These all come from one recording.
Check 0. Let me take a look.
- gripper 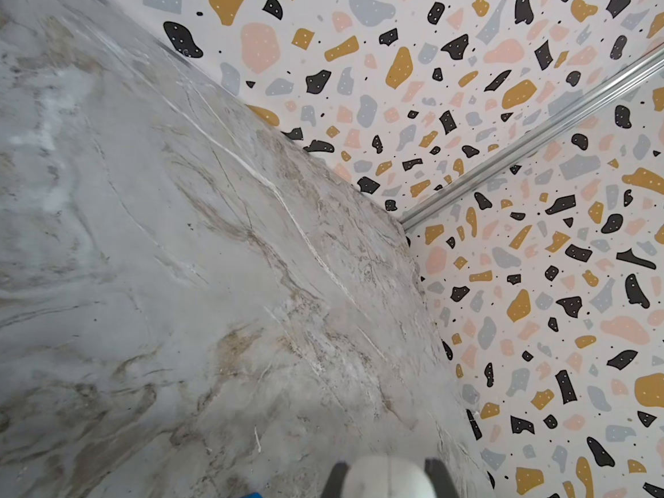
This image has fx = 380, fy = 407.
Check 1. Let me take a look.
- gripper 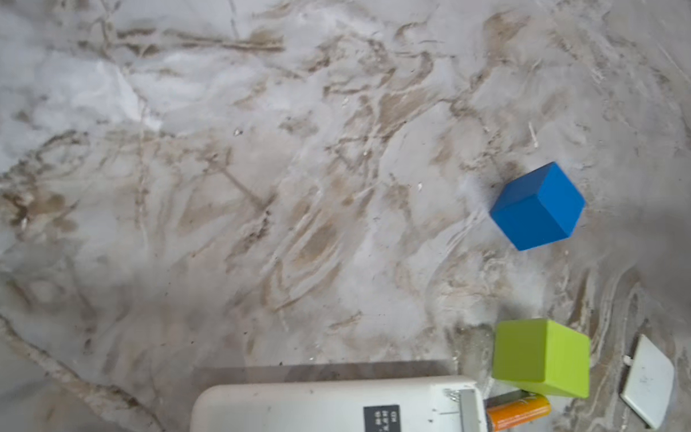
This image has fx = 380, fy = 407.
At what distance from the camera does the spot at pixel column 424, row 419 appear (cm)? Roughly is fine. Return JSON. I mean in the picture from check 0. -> {"estimate_cm": 53}
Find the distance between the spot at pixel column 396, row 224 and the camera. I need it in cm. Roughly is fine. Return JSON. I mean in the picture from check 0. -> {"estimate_cm": 84}
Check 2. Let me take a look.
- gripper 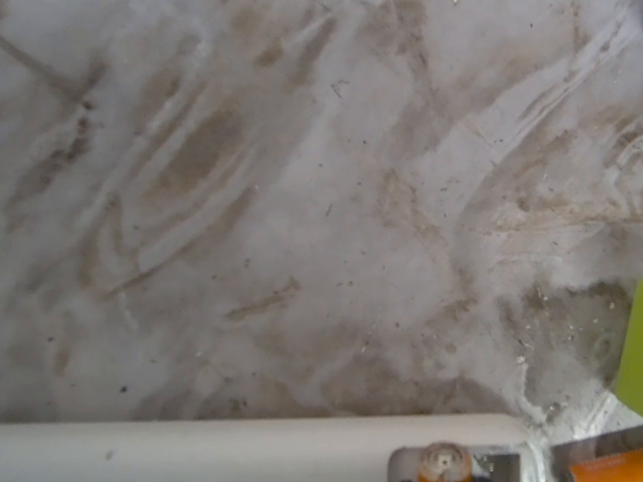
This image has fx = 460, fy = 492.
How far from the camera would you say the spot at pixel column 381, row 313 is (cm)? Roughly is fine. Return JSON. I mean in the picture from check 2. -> {"estimate_cm": 11}
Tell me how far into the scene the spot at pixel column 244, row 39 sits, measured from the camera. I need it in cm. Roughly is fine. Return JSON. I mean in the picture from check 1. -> {"estimate_cm": 20}
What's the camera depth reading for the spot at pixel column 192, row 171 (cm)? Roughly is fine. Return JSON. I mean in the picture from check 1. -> {"estimate_cm": 16}
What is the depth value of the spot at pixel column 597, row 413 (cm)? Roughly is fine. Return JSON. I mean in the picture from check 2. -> {"estimate_cm": 10}
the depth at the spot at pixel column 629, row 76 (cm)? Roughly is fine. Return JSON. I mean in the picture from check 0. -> {"estimate_cm": 66}
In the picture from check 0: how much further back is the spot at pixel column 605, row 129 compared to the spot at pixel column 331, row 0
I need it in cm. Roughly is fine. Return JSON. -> {"estimate_cm": 19}
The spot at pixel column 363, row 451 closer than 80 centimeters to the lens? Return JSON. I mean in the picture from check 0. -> {"estimate": true}
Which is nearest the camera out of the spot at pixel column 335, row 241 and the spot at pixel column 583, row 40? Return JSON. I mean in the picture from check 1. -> {"estimate": "spot at pixel column 335, row 241"}
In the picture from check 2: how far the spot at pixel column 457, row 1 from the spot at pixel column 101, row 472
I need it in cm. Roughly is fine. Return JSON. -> {"estimate_cm": 13}
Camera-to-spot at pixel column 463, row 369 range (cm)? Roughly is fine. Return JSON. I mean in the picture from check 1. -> {"estimate_cm": 20}
